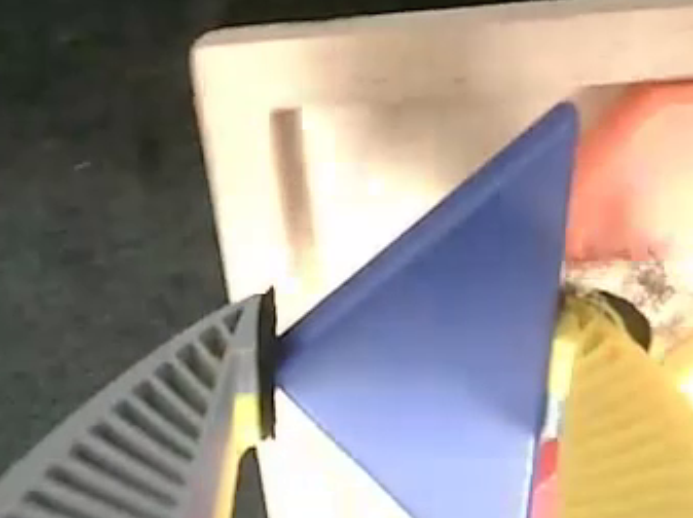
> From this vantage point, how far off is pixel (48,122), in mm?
approx. 136 millimeters
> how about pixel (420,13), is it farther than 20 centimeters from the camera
no
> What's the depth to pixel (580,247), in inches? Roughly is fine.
approx. 5 inches
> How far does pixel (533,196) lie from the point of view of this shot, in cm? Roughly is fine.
approx. 11 centimeters
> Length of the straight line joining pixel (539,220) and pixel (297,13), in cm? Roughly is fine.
approx. 4 centimeters
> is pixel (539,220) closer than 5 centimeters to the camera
no
